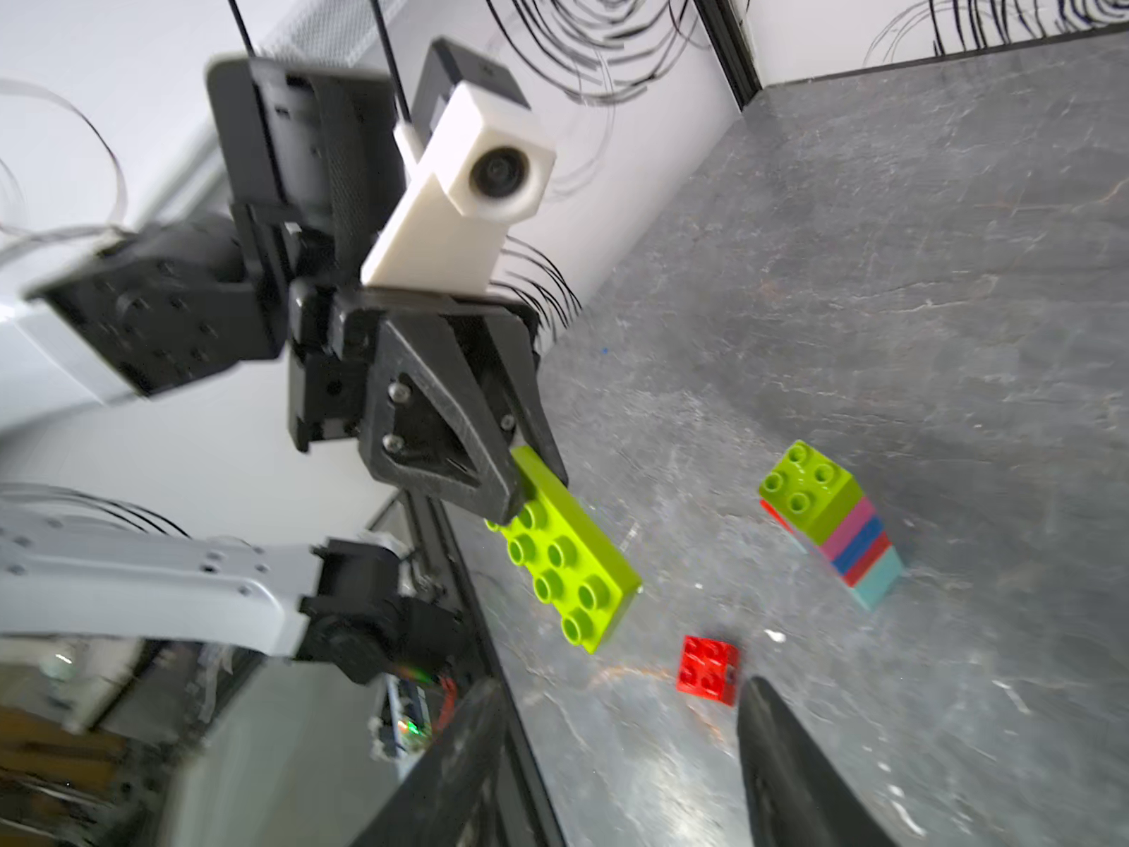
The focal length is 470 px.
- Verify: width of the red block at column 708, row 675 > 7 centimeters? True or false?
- False.
